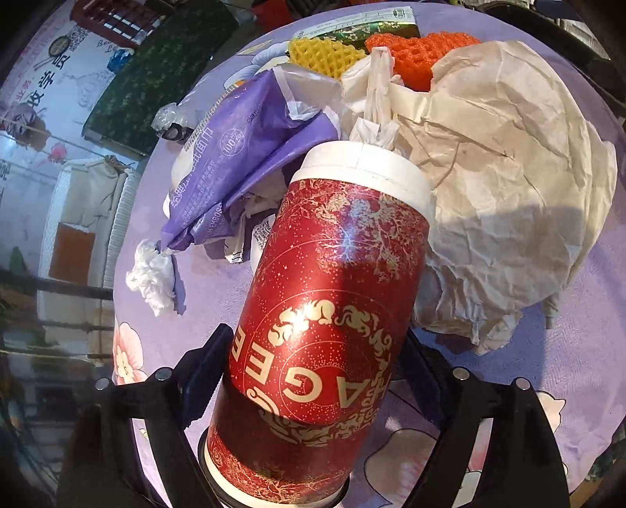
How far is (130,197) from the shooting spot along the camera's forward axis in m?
0.975

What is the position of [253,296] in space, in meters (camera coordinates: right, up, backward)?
(-0.021, -0.012, -0.083)

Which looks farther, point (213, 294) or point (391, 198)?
point (213, 294)

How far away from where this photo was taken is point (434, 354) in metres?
0.078

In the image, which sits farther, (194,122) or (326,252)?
(194,122)

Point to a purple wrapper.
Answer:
(243, 156)

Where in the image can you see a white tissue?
(153,278)

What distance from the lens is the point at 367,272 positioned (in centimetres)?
7.1

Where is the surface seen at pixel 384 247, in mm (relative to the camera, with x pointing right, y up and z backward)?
(22, 5, -73)

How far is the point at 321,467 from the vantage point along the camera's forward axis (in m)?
0.062

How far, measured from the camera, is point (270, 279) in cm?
7.9

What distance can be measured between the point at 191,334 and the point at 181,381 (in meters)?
0.122

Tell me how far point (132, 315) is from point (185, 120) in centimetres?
25.4

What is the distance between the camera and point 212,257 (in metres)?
0.171

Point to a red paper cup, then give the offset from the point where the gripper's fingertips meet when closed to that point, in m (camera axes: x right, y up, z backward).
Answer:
(325, 313), offset (0.003, 0.020, 0.062)

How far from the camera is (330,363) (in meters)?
0.066

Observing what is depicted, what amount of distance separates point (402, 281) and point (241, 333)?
0.058 metres

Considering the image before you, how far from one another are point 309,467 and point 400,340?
0.057 metres

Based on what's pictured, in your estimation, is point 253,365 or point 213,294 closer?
point 253,365

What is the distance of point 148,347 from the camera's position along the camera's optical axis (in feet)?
0.674
